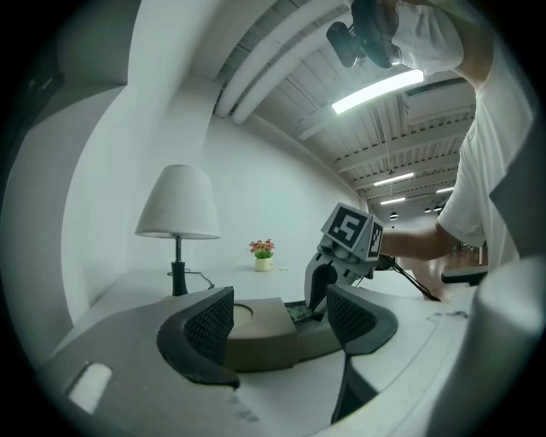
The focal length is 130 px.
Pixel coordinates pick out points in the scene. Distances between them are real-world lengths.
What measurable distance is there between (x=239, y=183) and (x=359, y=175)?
3.868 meters

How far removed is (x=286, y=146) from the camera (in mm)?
1987

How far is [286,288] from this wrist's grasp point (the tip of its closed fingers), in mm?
426

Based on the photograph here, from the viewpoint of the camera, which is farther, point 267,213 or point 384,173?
point 384,173

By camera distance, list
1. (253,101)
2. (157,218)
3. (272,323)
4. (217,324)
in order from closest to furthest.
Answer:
1. (217,324)
2. (272,323)
3. (157,218)
4. (253,101)

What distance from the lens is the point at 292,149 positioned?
6.826ft

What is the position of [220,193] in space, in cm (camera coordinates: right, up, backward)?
(-54.8, 25.4, -121.1)

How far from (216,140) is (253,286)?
58.68 inches

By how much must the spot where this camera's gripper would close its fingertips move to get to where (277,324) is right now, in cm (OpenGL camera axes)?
(-0.5, -9.7, -4.2)

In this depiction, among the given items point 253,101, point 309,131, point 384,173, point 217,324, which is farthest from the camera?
point 384,173

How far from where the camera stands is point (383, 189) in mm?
3603

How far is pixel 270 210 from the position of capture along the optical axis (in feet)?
5.241

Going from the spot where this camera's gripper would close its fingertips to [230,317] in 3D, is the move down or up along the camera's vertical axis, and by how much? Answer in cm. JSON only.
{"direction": "down", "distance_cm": 3.6}

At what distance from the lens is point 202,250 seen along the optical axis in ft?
3.286

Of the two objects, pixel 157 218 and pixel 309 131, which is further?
pixel 309 131

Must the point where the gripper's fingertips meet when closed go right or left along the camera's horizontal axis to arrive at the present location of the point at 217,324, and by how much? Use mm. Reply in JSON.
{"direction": "left", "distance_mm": 53}

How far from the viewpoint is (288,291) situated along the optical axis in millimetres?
436

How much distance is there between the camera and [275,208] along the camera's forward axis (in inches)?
64.83

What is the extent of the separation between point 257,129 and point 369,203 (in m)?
4.751

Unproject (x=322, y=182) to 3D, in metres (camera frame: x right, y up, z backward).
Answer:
(0.974, 0.770, -2.565)

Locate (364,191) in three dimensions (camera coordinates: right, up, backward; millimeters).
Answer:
(3255, 997, -4120)

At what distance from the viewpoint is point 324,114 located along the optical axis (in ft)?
5.596

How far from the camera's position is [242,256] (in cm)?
125.8

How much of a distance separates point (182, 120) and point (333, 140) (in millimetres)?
2712

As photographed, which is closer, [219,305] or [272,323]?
[219,305]

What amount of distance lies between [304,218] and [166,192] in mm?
1899

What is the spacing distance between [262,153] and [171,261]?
1.596m
